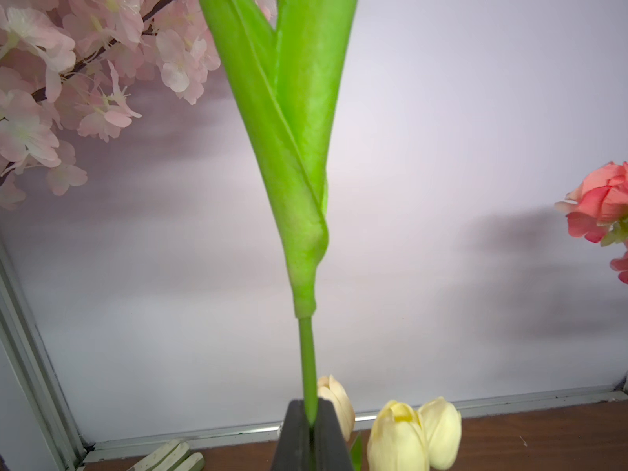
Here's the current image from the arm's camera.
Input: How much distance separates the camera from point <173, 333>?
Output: Approx. 45.1 centimeters.
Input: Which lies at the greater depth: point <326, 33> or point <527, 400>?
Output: Point <527, 400>.
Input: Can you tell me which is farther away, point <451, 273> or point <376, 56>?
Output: Point <451, 273>.
